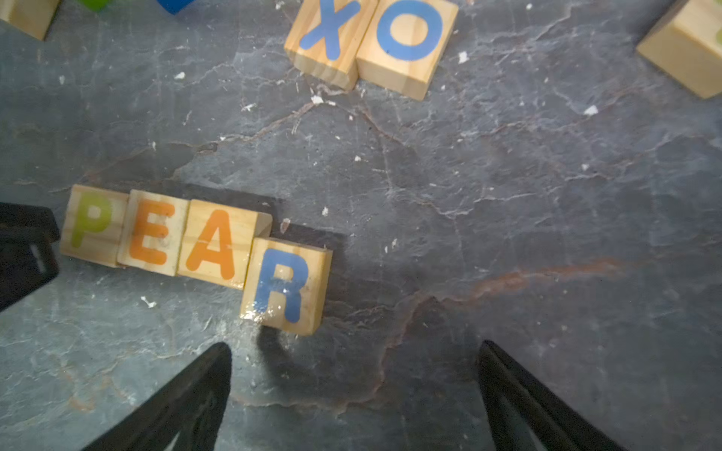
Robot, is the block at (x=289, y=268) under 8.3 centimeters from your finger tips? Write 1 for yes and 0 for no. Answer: 1
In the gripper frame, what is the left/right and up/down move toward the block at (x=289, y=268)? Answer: 2.5 centimeters to the left, 3.1 centimeters up
